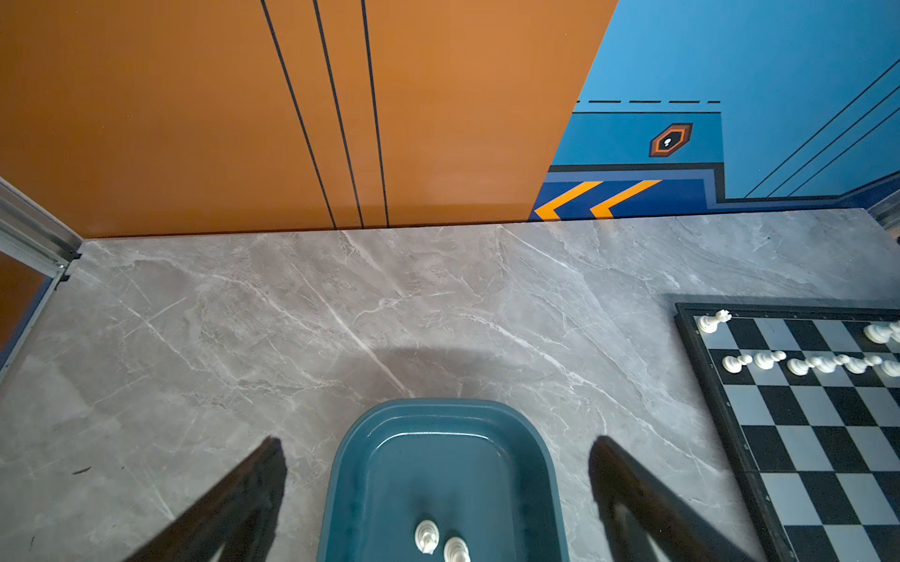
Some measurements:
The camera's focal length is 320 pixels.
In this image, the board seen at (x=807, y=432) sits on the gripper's right.
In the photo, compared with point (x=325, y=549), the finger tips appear higher.
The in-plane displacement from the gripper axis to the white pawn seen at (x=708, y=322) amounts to 30.1 centimeters to the right and 11.2 centimeters down.
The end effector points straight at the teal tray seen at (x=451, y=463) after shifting 1.4 centimeters to the right and 18.4 centimeters down.
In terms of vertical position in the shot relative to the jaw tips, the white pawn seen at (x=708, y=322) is further up.
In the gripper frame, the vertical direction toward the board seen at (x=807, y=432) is down.
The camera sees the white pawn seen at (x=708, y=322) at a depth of 34.7 centimeters.
